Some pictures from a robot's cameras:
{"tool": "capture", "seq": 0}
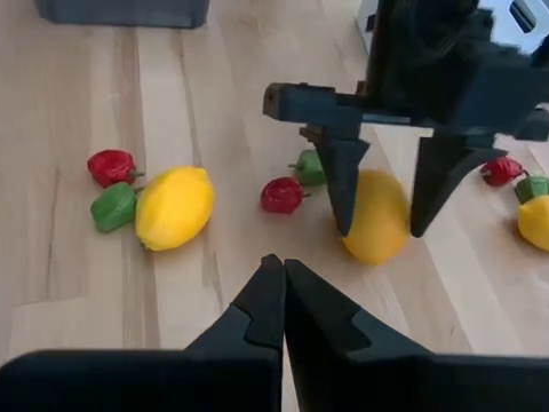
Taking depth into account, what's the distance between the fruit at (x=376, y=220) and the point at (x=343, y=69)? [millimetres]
~232mm
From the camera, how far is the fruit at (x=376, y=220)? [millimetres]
Roughly 279mm from the viewpoint.
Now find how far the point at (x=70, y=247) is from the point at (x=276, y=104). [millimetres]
That's roughly 181mm.
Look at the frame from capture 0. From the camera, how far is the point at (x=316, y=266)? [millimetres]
301mm.
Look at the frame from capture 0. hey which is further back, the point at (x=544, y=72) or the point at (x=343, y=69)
I think the point at (x=343, y=69).
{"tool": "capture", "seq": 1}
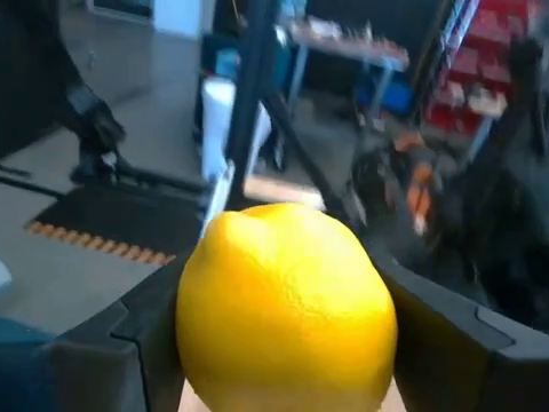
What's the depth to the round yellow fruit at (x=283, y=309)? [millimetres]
The depth is 71mm.
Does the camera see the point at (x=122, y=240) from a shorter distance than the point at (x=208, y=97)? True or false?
true
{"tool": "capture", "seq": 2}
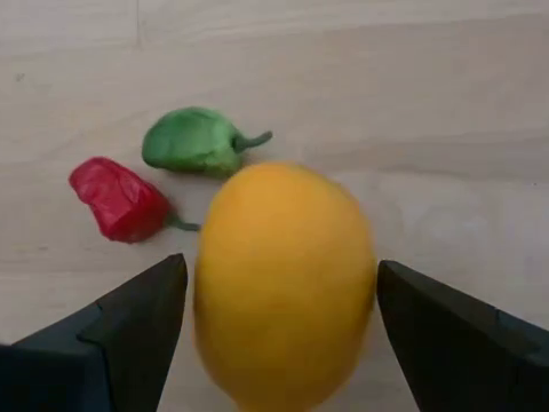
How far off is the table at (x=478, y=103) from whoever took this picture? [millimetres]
150mm, roughly.
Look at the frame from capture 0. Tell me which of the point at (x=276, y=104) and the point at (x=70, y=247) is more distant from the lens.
The point at (x=70, y=247) is further.
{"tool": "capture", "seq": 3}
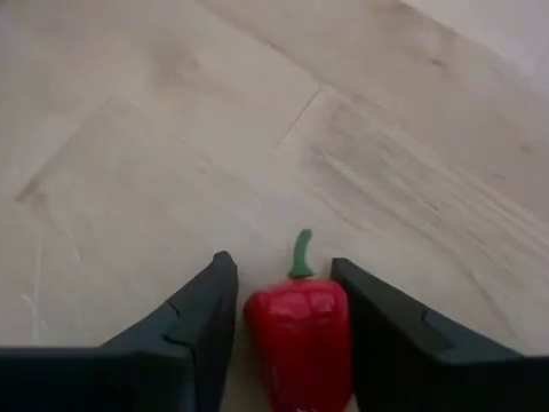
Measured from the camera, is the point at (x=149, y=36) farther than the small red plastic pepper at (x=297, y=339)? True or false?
true
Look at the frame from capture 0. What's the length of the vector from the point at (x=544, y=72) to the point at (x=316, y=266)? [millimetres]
approx 188mm
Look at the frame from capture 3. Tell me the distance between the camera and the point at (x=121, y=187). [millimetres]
104mm from the camera.
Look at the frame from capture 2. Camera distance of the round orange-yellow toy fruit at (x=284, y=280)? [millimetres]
Somewhere near 94mm.
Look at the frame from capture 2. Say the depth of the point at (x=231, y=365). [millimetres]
About 97mm.
